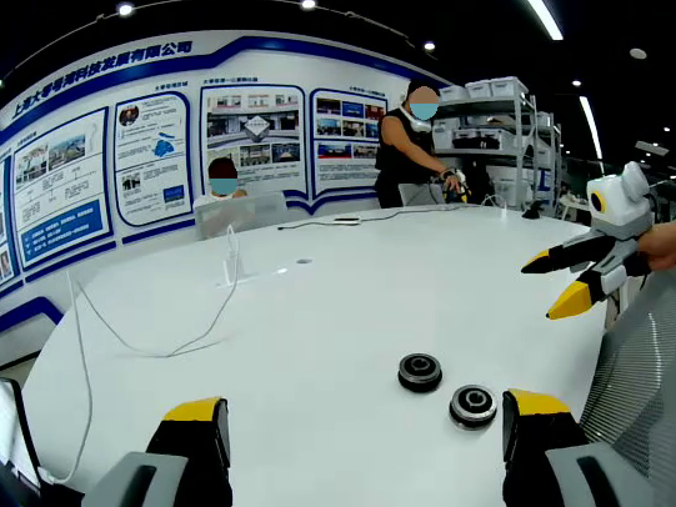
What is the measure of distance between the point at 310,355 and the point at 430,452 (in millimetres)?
180

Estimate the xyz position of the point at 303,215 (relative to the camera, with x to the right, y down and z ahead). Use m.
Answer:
(-0.342, -0.372, 2.542)

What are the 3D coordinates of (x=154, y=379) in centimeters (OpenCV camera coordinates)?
(-23.8, 14.9, 24.6)

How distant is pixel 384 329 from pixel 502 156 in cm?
258.1

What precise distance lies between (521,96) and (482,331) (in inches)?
103.69

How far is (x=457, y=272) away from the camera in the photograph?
1.670 feet

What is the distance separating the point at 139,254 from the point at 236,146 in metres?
1.214

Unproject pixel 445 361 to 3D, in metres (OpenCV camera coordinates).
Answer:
(0.120, 0.120, 0.261)

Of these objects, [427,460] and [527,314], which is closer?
[427,460]

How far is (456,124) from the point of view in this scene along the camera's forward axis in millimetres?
2772

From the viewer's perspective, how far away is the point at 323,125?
2376 mm

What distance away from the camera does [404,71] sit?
2.670 metres

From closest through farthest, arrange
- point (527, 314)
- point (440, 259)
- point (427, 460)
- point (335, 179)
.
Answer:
point (427, 460) → point (527, 314) → point (440, 259) → point (335, 179)

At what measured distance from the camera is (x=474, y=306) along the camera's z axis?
37.1 cm

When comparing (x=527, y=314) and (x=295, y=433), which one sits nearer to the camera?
(x=295, y=433)

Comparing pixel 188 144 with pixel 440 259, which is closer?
pixel 440 259

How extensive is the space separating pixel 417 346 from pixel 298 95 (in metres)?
2.502

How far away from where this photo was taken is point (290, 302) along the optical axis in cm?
43.4

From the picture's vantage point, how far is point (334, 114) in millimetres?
2401

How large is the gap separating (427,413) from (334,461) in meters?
0.094

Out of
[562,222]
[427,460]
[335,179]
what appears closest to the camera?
[427,460]

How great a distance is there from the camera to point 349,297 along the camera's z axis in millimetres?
437

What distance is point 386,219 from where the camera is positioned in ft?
3.754
